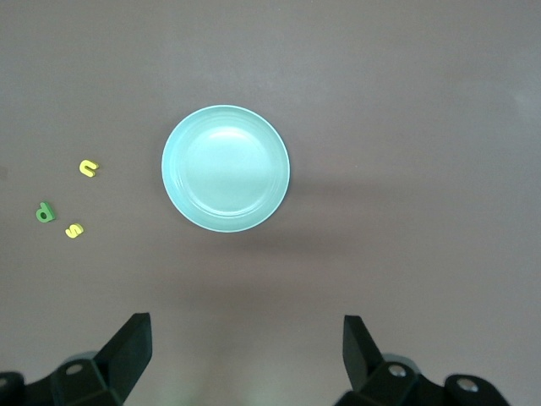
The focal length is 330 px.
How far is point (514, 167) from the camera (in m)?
0.529
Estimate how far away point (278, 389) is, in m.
0.620
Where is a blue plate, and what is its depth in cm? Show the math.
Location: (224, 161)
Endpoints: (180, 123), (271, 214)
Apparent span = √((271 − 180)² + (214 − 123)²) = 129 px
True span ≈ 19.8 cm
Depth = focal length × true span ÷ apparent span = 330 × 19.8 ÷ 129 = 50.7 cm
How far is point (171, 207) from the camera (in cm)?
54.7
